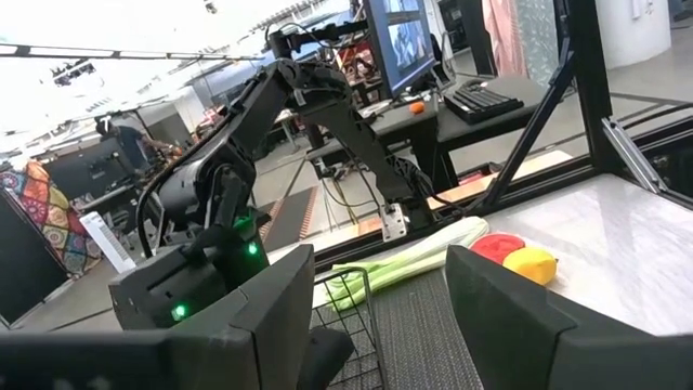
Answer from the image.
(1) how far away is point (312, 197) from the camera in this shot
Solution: about 371.3 centimeters
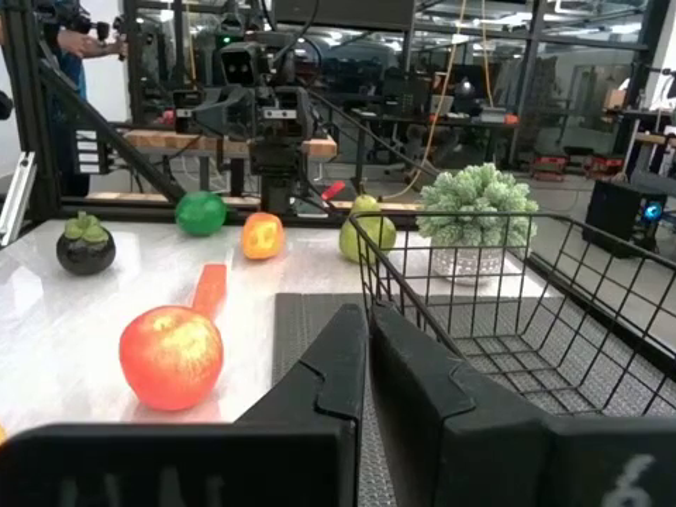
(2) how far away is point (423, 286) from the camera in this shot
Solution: about 57.8 centimeters
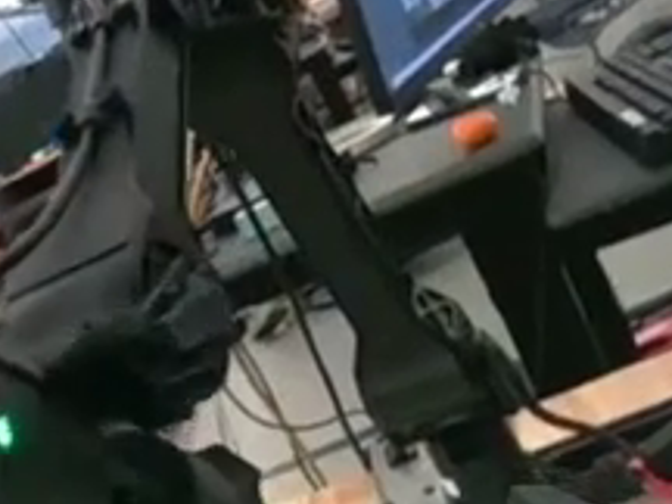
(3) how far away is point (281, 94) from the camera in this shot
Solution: about 52.9 centimeters
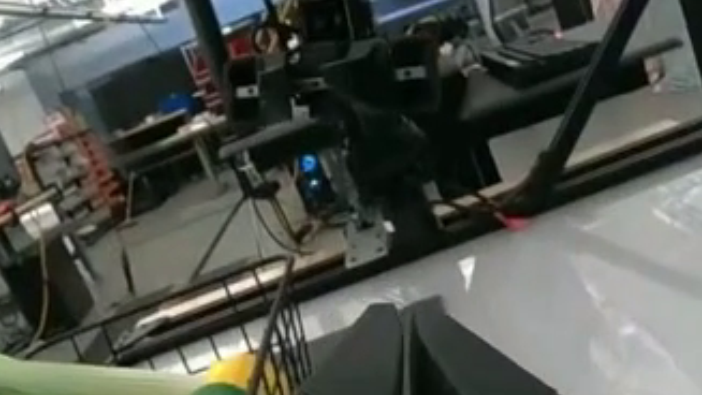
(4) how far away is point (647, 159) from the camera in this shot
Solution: about 58.7 centimeters
